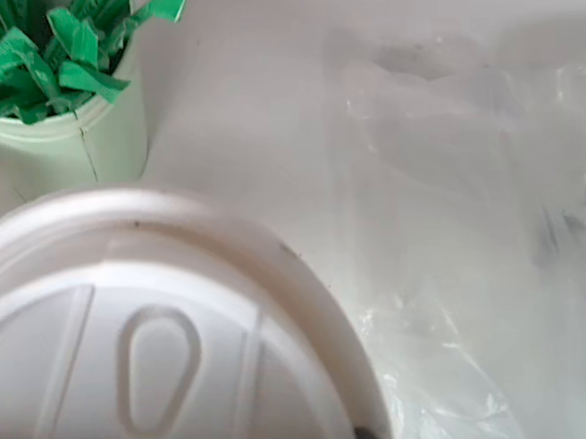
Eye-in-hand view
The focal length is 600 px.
Work out how far the spot at x=358, y=201 is from the camera's viewpoint.
[A] 1.869 meters
[B] 0.906 meters
[C] 0.439 meters
[D] 0.213 meters
C
Work out how far the spot at x=332, y=96 is from the camera's viewpoint.
[A] 0.794 meters
[B] 0.262 meters
[C] 0.151 meters
[D] 0.456 meters
D
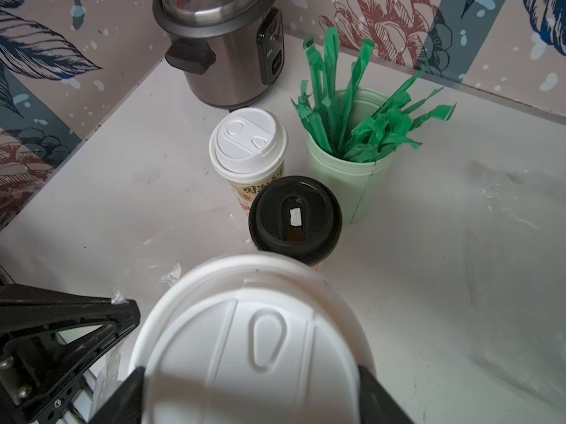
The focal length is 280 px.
Work out how far the spot at x=528, y=142 is from the camera's viewpoint.
[A] 0.337 meters
[B] 0.229 meters
[C] 0.495 meters
C
Work out how far the spot at x=126, y=90 is from the camera's viewpoint.
[A] 0.328 meters
[B] 0.468 meters
[C] 0.230 meters
[D] 0.667 meters
D
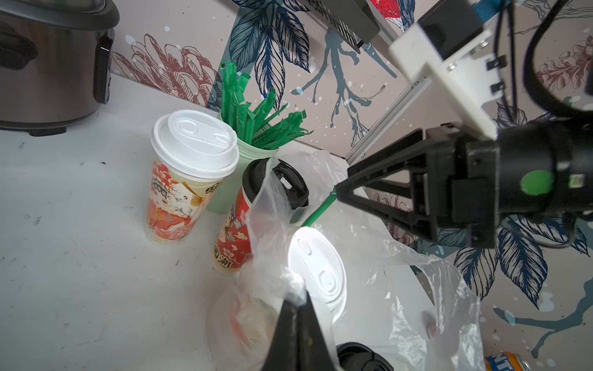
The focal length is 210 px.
Work out how far the spot at x=183, y=80 is from the camera's viewpoint.
[A] 0.266 meters
[B] 0.386 meters
[C] 0.812 meters
[D] 0.560 meters
D
Work out how far the spot at x=275, y=360 is from the camera's viewpoint.
[A] 0.061 meters
[B] 0.215 meters
[C] 0.404 meters
[D] 0.114 meters
A
